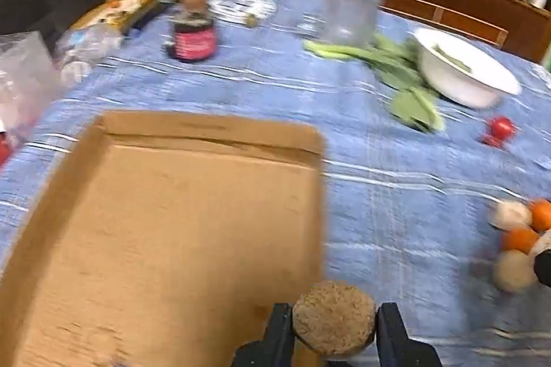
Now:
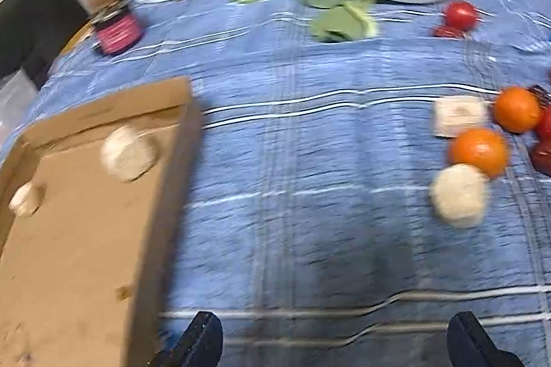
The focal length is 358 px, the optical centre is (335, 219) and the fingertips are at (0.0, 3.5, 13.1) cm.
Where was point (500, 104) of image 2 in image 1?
[535, 212]
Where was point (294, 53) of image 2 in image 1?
[384, 129]
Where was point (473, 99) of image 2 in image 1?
[521, 205]
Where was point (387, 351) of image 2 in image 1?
out of view
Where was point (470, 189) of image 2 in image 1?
[522, 269]
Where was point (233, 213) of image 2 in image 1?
[356, 258]
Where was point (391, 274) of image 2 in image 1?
[476, 319]
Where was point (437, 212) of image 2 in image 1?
[498, 280]
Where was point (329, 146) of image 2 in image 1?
[425, 220]
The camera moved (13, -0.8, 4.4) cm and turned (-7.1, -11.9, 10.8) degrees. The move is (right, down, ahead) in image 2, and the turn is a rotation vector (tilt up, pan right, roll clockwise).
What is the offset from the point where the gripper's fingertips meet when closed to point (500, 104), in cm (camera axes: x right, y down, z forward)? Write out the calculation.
Same point in image 1: (535, 212)
Lens distortion: too large to triangulate
Depth by eye ≈ 20.5 cm
Right of the camera ≈ 10.6 cm
Down from the camera ≈ -7.4 cm
Offset = (right, down, depth) - fingertips = (10.6, -7.4, 20.5) - (0.0, 3.5, 13.1) = (10.6, -10.9, 7.4) cm
Is that point where the fingertips would close? no
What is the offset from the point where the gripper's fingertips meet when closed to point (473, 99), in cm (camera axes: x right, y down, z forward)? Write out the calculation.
Same point in image 1: (521, 205)
Lens distortion: too large to triangulate
Depth by eye ≈ 20.1 cm
Right of the camera ≈ 8.5 cm
Down from the camera ≈ -7.5 cm
Offset = (right, down, depth) - fingertips = (8.5, -7.5, 20.1) - (0.0, 3.5, 13.1) = (8.5, -11.0, 7.0) cm
Is that point where the fingertips would close? no
